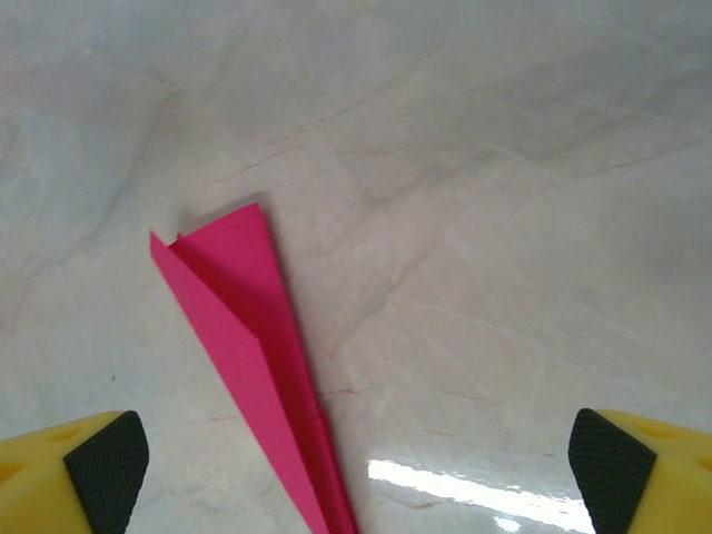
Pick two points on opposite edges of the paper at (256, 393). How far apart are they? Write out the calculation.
Actual size ≈ 12.9 cm
Opposite edges: (205, 225), (286, 489)
Size in the image = √((286 − 205)² + (489 − 225)²) = 276 px
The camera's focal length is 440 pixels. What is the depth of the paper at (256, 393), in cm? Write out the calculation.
Depth = focal length × actual size / size in the image = 440 × 12.9 / 276 = 20.6 cm
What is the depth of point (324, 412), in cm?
19.9
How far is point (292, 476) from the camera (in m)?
0.19
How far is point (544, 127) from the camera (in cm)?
14.0
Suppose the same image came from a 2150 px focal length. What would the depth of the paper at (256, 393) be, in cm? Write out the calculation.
Depth = focal length × actual size / size in the image = 2150 × 12.9 / 276 = 100.5 cm
